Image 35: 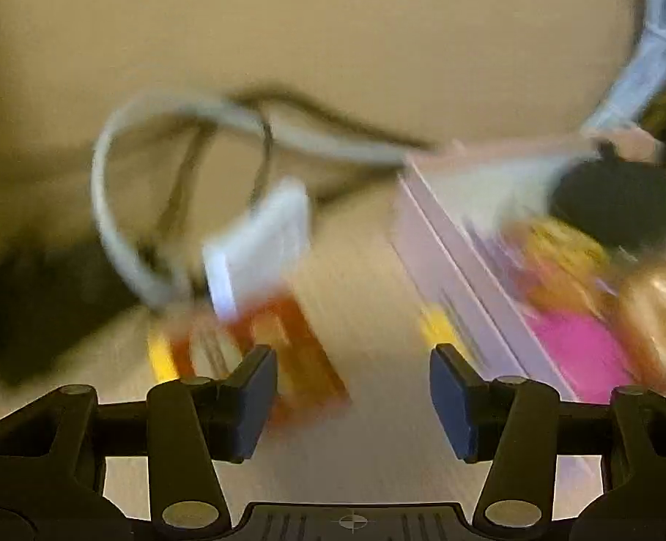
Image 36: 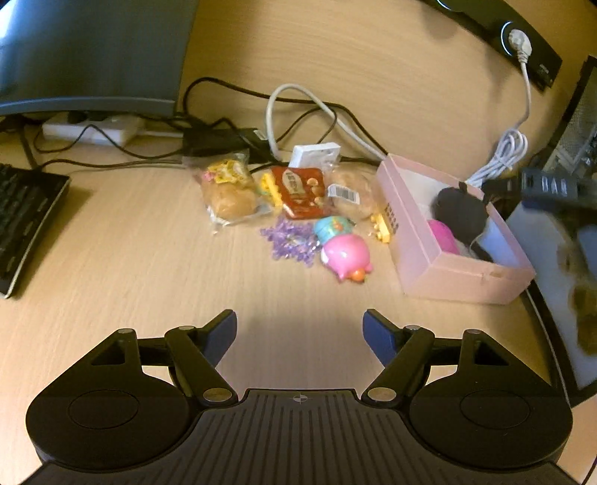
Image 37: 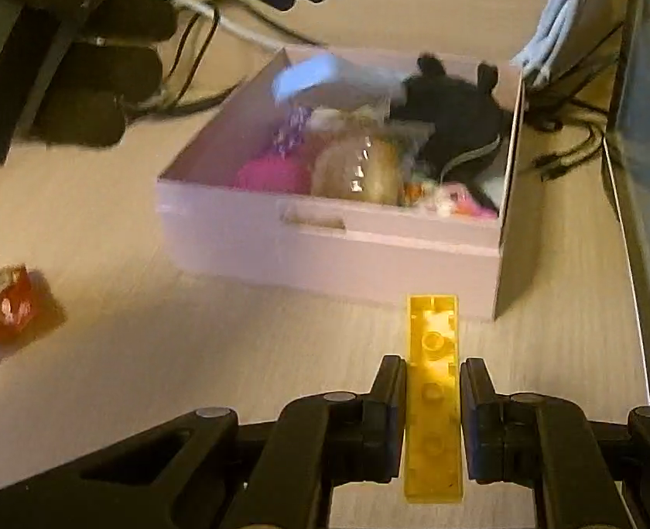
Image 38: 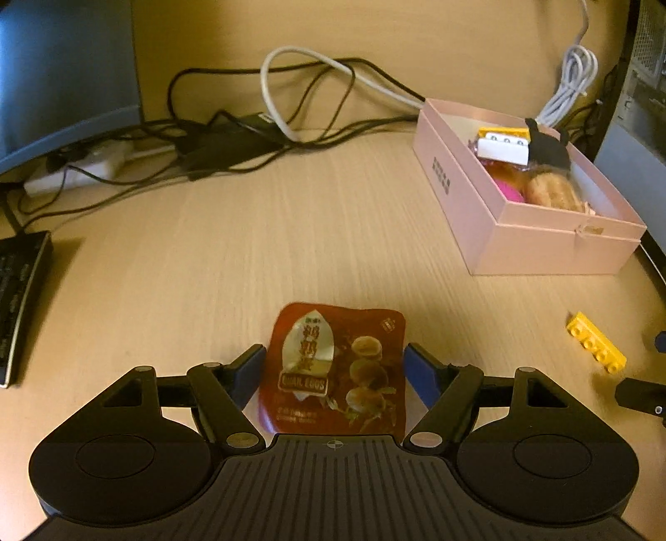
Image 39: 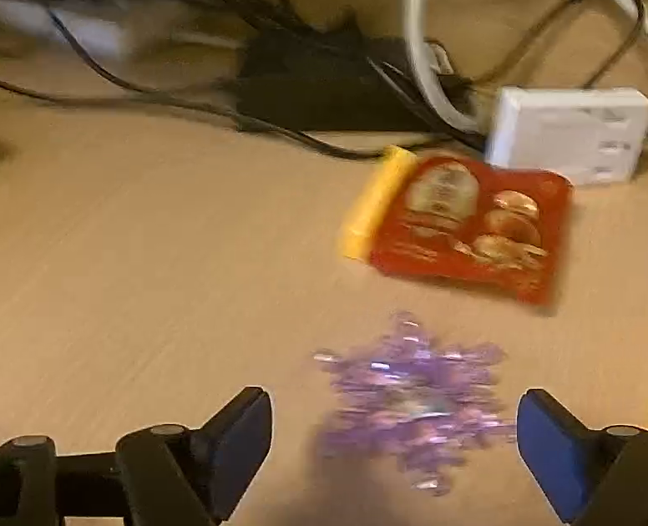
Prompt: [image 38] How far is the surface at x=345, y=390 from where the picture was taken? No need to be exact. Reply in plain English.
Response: Its depth is about 13 centimeters.

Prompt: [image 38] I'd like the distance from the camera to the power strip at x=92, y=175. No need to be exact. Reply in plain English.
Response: About 26 centimeters.

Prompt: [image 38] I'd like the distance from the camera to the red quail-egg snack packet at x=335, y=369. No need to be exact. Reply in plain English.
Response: Depth: 14 centimeters.

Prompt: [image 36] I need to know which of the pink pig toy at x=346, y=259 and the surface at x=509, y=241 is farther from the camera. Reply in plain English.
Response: The surface at x=509, y=241 is farther.

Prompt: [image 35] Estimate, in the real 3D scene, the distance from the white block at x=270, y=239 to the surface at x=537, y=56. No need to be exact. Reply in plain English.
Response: About 22 centimeters, straight-line.

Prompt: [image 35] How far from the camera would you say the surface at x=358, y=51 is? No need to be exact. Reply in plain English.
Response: I'd estimate 30 centimeters.

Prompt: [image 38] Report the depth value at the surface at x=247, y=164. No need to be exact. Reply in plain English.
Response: Roughly 29 centimeters.

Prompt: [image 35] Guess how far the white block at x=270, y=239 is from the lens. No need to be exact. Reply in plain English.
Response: 29 centimeters or so.

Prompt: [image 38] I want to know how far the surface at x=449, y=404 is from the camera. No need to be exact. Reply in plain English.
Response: 7 centimeters.

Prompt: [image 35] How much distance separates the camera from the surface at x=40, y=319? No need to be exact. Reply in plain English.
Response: I'd say 26 centimeters.

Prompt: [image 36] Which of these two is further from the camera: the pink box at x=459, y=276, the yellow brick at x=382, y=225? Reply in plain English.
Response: The yellow brick, by depth.

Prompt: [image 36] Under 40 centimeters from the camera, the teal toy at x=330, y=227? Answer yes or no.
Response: Yes

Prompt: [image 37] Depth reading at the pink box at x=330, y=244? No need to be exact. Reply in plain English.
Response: Looks like 30 centimeters.

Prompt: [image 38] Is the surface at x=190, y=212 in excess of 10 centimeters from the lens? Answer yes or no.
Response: Yes

